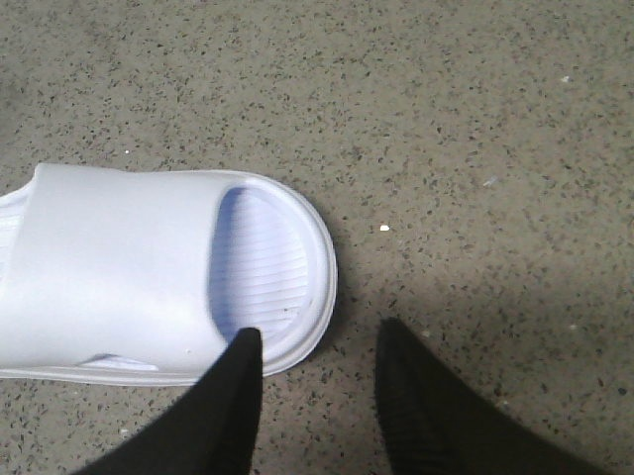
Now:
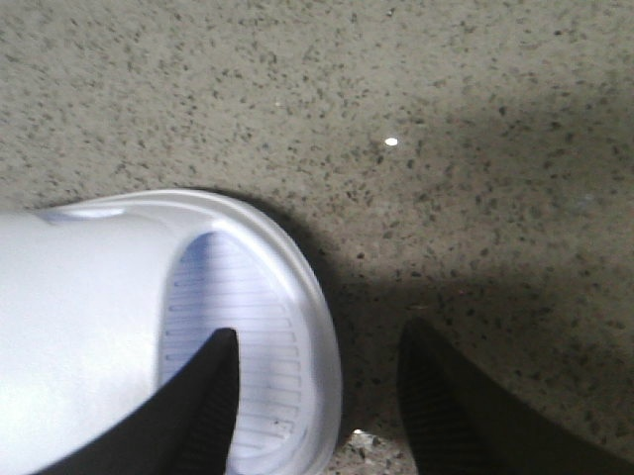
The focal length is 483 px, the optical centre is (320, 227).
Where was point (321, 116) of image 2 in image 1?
[319, 131]
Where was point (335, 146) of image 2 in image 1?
[329, 150]
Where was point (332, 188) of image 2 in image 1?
[325, 175]
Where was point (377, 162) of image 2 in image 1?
[358, 159]
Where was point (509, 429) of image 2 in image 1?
on the gripper
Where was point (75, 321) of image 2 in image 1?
[151, 224]
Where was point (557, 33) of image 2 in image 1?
[470, 88]
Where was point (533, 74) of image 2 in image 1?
[457, 110]
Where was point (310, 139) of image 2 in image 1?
[311, 145]
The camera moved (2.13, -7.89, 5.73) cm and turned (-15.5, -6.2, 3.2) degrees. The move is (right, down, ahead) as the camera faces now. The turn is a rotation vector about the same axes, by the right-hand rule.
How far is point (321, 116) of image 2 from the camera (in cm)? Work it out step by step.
Match in image 1: (319, 131)
Lens distortion: small
Without the rotation = (319, 131) rotated by (15.5, 6.2, -3.2) degrees = (364, -19)
Shift in y = -19 - 116 = -135 px
Pixels from centre = -19 - 227 = -246 px
Depth = (focal length * move down - pixels from centre * move ahead) / shift = (483 * (-7.89) - (-246) * 5.73) / (-135) = (-3810.87 - (-1409.58)) / (-135) = -2401.29 / (-135) = 17.8 cm
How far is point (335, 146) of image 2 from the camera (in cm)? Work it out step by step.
Match in image 1: (329, 150)
Lens distortion: small
Without the rotation = (329, 150) rotated by (15.5, 6.2, -3.2) degrees = (376, 3)
Shift in y = 3 - 146 = -143 px
Pixels from centre = 3 - 227 = -224 px
Depth = (focal length * move down - pixels from centre * move ahead) / shift = (483 * (-7.89) - (-224) * 5.73) / (-143) = (-3810.87 - (-1283.52)) / (-143) = -2527.35 / (-143) = 17.7 cm
